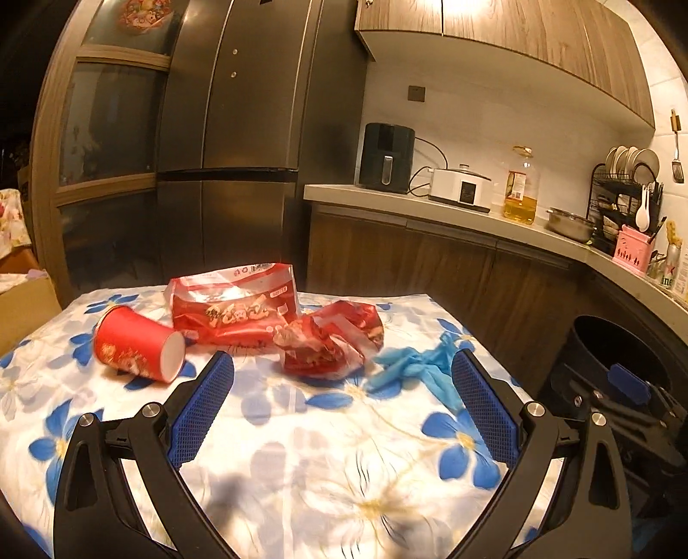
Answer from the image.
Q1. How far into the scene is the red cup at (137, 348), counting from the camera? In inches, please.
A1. roughly 7.1 in

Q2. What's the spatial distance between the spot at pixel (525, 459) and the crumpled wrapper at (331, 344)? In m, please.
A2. roughly 0.201 m

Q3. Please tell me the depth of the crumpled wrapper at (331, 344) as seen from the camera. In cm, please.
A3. roughly 23.6 cm

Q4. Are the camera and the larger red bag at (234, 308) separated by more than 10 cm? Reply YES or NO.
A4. YES

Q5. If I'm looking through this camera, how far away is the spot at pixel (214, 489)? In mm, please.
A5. roughly 126 mm

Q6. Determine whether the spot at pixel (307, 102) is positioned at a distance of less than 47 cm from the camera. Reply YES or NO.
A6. NO

